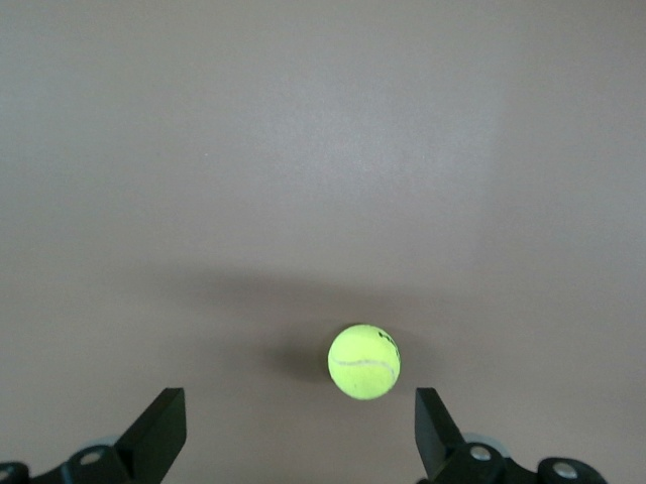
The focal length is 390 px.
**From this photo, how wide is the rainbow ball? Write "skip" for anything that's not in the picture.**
skip

